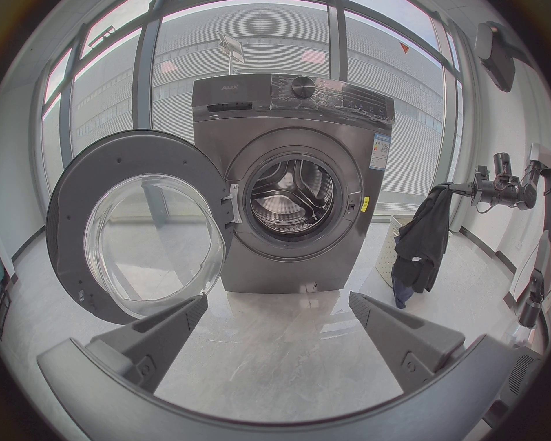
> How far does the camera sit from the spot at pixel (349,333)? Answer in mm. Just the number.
508
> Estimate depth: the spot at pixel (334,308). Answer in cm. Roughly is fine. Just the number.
62
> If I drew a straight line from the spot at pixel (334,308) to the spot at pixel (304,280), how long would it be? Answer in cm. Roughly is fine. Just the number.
22
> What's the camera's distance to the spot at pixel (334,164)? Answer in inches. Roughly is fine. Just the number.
16
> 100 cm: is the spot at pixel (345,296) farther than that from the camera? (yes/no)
No.
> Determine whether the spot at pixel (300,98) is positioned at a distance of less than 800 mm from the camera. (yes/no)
Yes.
